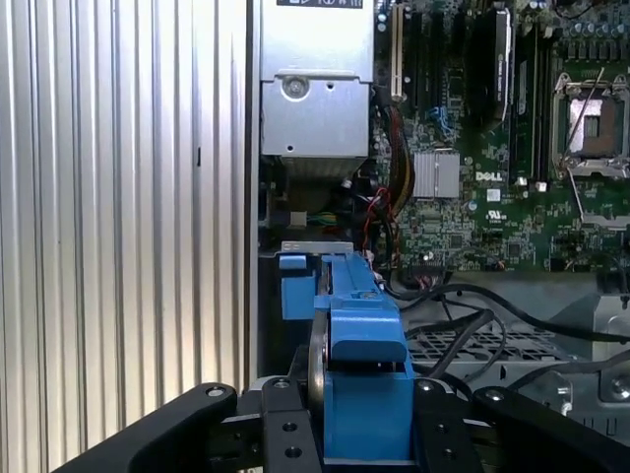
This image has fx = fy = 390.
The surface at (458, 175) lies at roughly 14.5 inches from the camera.
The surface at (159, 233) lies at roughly 15.4 inches from the camera.
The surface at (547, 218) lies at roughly 15.1 inches from the camera.
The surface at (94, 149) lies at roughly 15.2 inches from the camera.
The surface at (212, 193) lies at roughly 15.5 inches from the camera.
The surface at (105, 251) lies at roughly 15.3 inches from the camera.
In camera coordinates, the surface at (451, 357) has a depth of 7.8 inches.
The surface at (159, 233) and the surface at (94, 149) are 4.1 inches apart.
